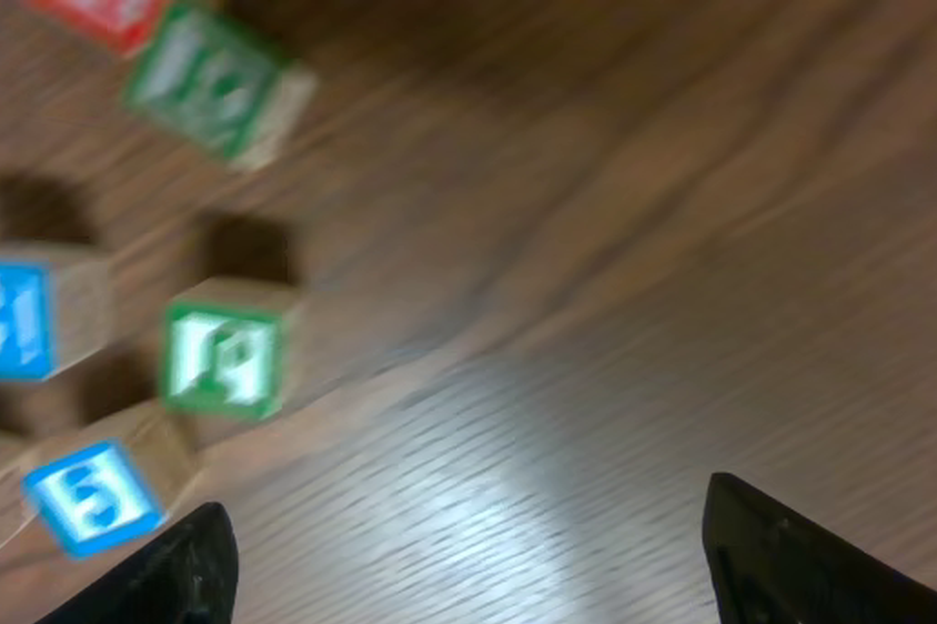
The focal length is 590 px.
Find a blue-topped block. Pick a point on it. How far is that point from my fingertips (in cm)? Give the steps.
Where the fingertips would meet: pixel (449, 541), depth ≈ 9.5 cm
Blue-topped block: pixel (90, 493), depth ≈ 16.5 cm
Forward = object depth − fingertip depth = 16.5 − 9.5 = 7.0 cm
Right of the fingertips ≈ -10.2 cm
Down from the fingertips ≈ 1.3 cm
Total distance = √(forward² + right² + down²) = √(7.0² + (-10.2)² + 1.3²) = 12.4 cm
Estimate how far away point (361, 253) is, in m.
0.181
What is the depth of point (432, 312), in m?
0.186
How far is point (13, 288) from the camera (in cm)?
15.0
